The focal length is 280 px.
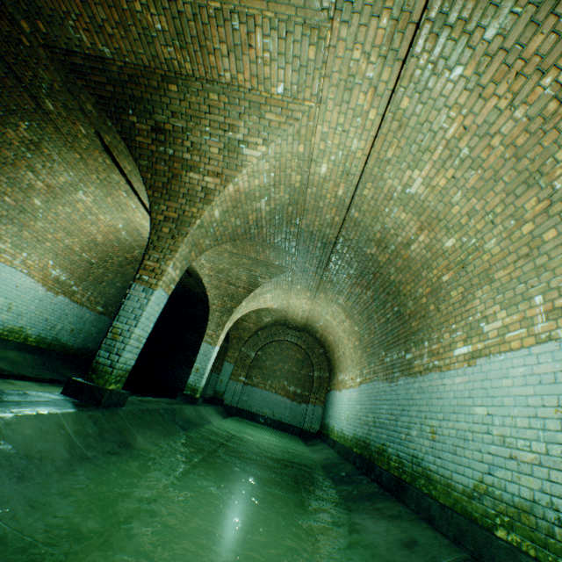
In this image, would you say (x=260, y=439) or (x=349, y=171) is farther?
(x=260, y=439)

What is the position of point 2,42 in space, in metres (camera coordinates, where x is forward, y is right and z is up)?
(4.14, -4.11, 3.52)

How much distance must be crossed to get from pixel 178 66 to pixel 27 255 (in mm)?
6790

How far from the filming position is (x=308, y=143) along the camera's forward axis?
14.1ft

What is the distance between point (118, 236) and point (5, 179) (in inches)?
124

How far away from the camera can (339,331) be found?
33.7 feet

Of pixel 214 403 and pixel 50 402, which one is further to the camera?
pixel 214 403

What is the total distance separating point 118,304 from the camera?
11.6 m

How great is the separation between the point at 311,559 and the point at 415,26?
5.16 meters

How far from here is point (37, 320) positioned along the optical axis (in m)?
8.29

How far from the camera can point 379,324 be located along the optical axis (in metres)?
6.89

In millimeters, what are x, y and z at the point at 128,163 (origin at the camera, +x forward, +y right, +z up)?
(5887, -3192, 2456)

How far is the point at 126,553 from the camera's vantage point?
194cm

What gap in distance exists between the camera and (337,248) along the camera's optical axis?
666cm

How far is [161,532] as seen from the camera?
7.59 feet

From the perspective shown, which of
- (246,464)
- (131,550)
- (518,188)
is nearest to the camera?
(131,550)

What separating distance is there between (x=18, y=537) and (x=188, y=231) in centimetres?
404

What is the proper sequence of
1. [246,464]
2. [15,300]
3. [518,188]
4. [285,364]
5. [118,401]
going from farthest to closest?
[285,364]
[15,300]
[246,464]
[118,401]
[518,188]

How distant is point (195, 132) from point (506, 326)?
4.95 meters

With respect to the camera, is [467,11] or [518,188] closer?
[467,11]

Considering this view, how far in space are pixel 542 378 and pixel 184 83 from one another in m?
5.42

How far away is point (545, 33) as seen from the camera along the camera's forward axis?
7.45 ft

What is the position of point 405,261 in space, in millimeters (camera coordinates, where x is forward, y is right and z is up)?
(5148, 2277, 362)
